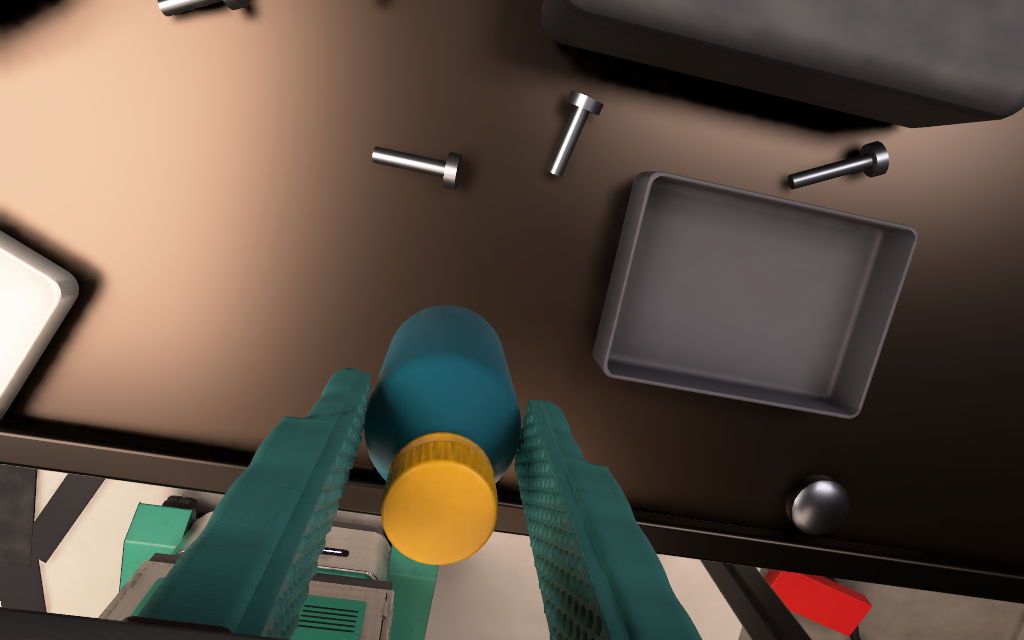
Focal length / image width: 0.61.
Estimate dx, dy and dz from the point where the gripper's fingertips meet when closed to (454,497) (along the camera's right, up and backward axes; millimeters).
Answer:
(8, -10, 55)

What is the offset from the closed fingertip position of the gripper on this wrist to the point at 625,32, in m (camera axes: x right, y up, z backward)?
(0.079, 0.178, -0.117)

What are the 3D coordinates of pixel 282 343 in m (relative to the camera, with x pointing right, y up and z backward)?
(-0.149, -0.015, -0.412)

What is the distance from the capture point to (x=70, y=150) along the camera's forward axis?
37.5cm

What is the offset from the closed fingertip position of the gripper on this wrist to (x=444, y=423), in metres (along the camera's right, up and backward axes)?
(0.003, 0.004, 0.030)

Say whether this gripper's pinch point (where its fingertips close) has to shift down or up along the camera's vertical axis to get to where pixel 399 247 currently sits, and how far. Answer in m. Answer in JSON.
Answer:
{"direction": "up", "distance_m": 0.078}

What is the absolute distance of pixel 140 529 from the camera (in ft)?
3.620

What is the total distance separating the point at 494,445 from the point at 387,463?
0.031 metres

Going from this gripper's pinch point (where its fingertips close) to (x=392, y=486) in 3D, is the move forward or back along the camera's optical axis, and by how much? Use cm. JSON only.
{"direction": "back", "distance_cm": 5.6}

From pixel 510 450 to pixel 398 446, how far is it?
37 millimetres

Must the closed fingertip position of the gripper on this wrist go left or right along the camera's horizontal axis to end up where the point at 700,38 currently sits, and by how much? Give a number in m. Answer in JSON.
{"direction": "right", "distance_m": 0.115}

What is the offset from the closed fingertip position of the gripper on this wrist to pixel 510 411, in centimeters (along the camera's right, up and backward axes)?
(2.1, 0.4, 1.0)

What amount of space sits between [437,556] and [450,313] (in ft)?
0.383

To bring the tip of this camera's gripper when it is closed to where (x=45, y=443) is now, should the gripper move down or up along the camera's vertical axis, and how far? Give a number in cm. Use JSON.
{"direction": "down", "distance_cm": 4.4}

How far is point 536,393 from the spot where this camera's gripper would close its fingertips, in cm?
23.5

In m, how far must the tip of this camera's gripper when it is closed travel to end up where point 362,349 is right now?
0.227

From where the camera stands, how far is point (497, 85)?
389 millimetres

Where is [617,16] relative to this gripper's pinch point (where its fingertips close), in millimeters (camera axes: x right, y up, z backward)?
(73, 179, -103)

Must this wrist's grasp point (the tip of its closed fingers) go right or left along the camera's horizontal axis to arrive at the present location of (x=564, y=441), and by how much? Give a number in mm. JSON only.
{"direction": "right", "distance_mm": 36}

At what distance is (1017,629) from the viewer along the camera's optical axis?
1.487m
